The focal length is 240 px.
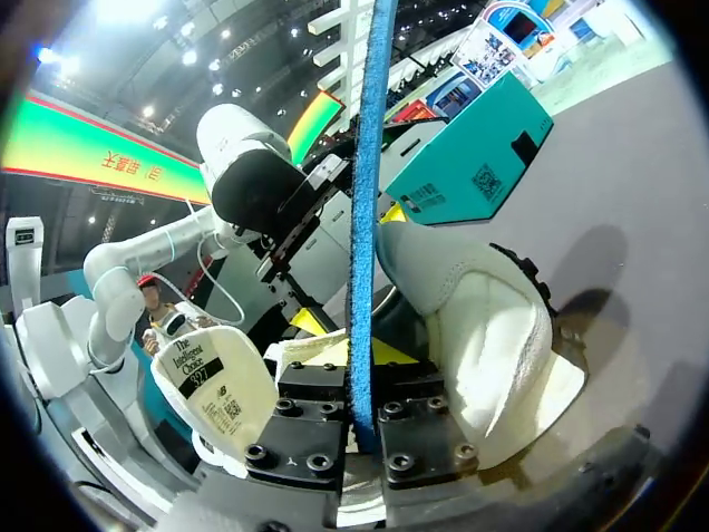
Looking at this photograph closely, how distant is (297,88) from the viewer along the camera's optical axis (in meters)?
5.478

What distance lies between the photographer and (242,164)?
0.142 m

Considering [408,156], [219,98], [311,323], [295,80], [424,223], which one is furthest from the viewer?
[295,80]

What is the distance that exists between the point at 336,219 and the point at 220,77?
5.107 metres

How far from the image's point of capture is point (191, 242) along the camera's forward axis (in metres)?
0.558

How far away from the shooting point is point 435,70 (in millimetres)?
5640

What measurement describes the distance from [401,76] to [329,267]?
24.453 feet

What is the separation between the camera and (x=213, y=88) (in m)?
3.715

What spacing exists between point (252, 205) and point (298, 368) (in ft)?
0.446

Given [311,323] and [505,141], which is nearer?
[311,323]

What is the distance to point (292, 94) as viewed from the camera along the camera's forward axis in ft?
18.292

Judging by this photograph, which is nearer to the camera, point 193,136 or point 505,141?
point 505,141

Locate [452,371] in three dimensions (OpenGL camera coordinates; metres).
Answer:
(0.037, -0.041, -0.078)

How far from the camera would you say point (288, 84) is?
5.145m

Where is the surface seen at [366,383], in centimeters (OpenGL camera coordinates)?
(0.4, -4.1, -7.5)

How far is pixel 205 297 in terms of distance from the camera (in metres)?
2.584

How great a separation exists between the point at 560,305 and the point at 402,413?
0.431 ft

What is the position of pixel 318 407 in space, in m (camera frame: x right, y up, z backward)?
(-0.013, -0.048, -0.069)

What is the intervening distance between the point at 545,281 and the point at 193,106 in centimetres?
657.8

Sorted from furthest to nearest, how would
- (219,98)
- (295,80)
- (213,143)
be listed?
(295,80)
(219,98)
(213,143)

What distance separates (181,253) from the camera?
20.82 inches

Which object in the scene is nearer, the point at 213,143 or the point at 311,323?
the point at 311,323

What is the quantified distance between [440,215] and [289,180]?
1.147ft
